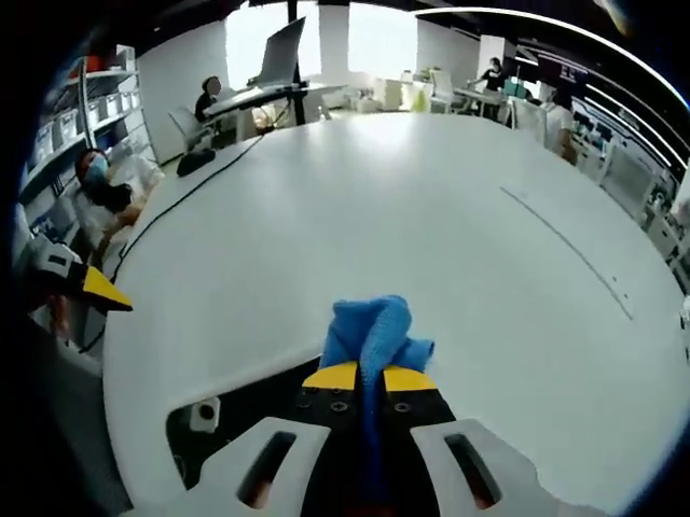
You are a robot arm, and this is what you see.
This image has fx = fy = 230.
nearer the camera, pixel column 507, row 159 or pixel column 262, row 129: Pixel column 507, row 159.
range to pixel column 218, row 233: 8.7 inches.
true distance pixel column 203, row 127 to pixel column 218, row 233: 97.8 inches.
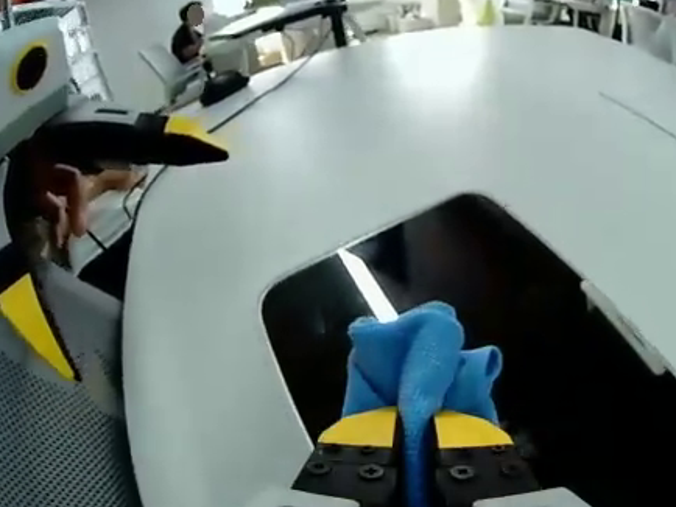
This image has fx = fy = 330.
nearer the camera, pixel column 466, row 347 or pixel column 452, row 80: Pixel column 466, row 347.
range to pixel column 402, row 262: 6.9 inches.
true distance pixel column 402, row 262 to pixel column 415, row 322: 2.5 inches.
